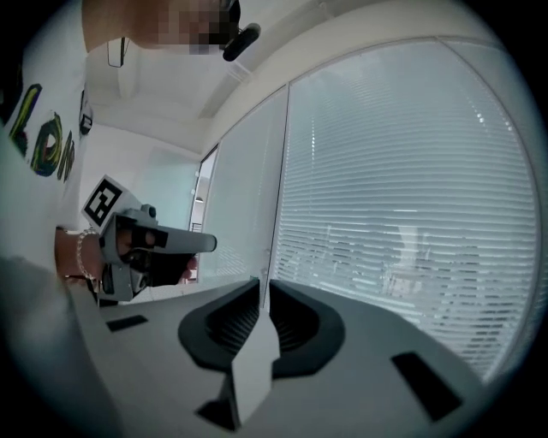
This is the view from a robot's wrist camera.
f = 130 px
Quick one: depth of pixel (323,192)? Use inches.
Its depth is about 20.0 in.
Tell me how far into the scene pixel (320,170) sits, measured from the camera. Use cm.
I'd say 52.8 cm.
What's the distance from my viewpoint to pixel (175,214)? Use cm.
191.6 cm.
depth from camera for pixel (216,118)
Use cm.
Looks like 201.8 cm.
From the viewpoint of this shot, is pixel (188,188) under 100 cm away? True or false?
False
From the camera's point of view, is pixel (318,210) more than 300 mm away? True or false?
True
